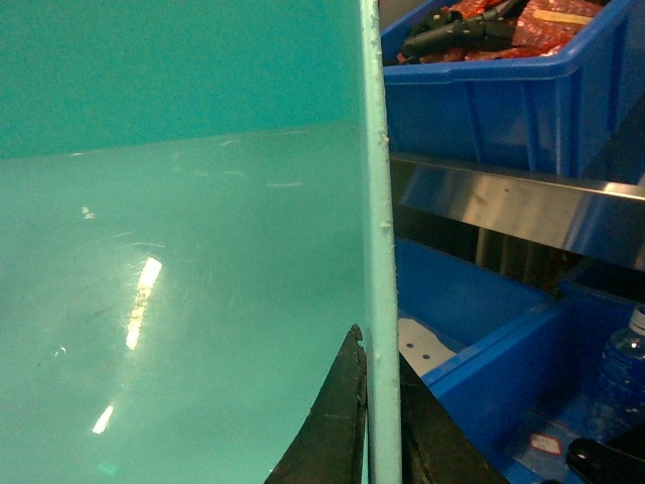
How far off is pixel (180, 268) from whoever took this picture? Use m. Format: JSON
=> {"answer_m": 0.184}
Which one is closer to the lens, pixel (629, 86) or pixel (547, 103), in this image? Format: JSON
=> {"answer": "pixel (547, 103)"}
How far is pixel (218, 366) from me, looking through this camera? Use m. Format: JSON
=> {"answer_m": 0.165}
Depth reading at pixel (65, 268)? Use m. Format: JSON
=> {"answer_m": 0.194}
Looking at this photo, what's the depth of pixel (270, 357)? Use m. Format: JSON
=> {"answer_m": 0.164}
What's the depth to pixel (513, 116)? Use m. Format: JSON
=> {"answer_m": 0.462}
